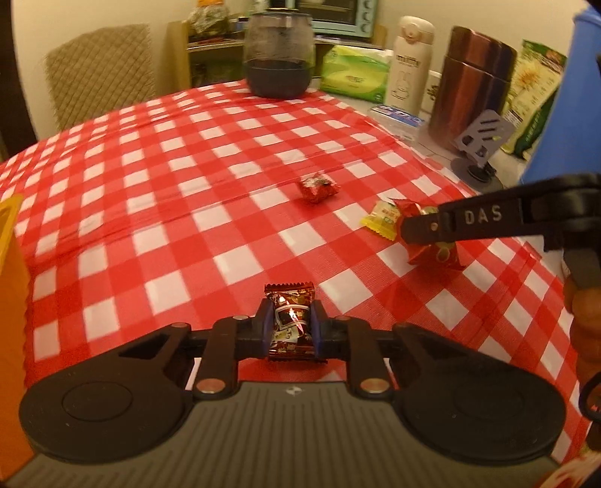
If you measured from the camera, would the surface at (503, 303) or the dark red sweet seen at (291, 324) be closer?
The dark red sweet seen at (291, 324) is closest.
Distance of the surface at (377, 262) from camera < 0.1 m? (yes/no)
no
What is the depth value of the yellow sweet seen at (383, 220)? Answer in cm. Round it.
Estimated at 23 cm.
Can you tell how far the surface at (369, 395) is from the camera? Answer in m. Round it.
Roughly 0.06 m.
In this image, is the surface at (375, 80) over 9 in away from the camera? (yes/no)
yes
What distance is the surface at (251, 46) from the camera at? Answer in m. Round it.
Depth: 0.39 m.
